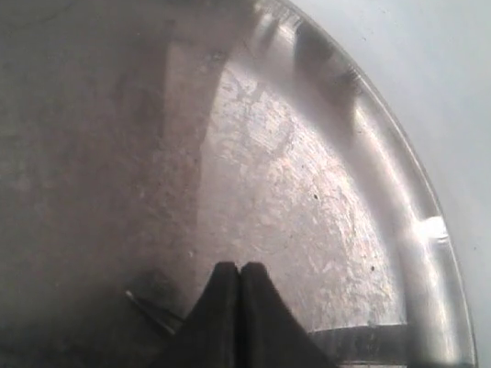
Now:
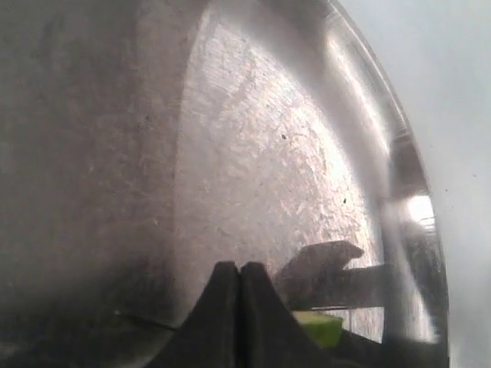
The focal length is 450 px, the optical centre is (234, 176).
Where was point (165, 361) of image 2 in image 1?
on the gripper
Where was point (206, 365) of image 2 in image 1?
on the gripper
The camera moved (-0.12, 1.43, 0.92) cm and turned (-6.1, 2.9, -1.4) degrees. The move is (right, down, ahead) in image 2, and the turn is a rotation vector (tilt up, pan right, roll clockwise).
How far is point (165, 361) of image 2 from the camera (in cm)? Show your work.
In image 1: it moves with the camera, so can't triangulate
Depth by eye: about 7.3 cm
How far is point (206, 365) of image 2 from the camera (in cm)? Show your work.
In image 1: it moves with the camera, so can't triangulate
Depth by eye: about 7.2 cm
